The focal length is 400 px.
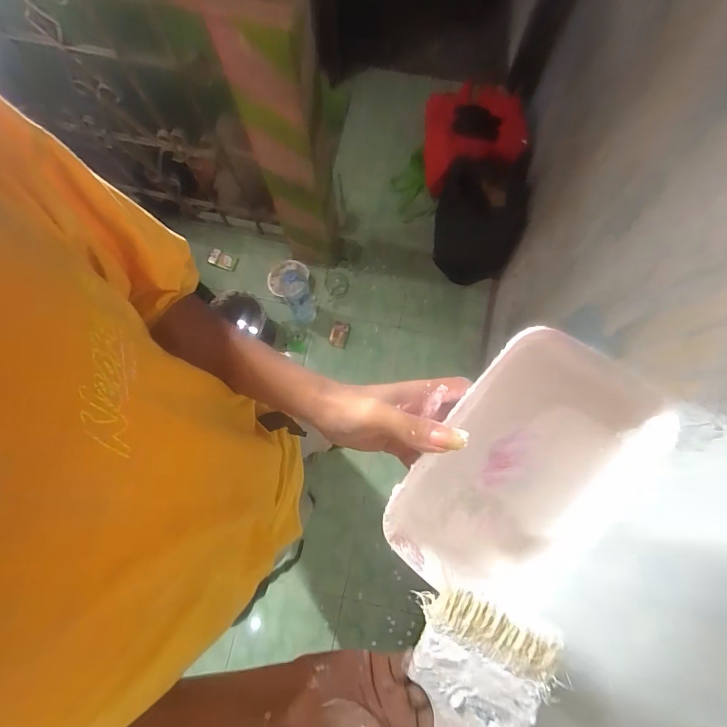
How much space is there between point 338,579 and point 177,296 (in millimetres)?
1141

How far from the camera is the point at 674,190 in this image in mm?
597

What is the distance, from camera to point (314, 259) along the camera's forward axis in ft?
4.722

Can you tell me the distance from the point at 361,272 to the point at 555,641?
4.372 ft

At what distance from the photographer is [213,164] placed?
112.3 cm

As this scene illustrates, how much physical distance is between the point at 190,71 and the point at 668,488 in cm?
107.6

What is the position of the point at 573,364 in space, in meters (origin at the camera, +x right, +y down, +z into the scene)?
(0.157, 0.001, 0.300)

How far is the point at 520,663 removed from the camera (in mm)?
242

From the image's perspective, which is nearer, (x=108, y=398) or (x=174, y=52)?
(x=108, y=398)

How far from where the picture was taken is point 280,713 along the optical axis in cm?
26.9

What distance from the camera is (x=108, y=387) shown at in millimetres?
195

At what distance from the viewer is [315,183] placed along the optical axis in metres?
1.088

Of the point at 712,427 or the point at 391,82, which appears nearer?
the point at 712,427

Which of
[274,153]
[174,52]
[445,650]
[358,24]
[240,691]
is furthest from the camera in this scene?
[358,24]

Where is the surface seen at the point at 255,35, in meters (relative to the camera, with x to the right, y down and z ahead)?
(-0.176, -0.535, 0.656)

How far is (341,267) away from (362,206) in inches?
11.53

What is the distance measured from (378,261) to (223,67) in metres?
0.798

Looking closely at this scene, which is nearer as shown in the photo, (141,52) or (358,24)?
(141,52)

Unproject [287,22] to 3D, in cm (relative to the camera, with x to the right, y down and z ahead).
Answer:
(-11.3, -50.5, 59.4)

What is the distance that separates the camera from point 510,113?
1.417m

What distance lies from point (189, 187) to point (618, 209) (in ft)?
3.957

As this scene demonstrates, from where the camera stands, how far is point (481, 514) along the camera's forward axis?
1.084ft

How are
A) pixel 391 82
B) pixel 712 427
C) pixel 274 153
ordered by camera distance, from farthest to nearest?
pixel 391 82 > pixel 274 153 > pixel 712 427
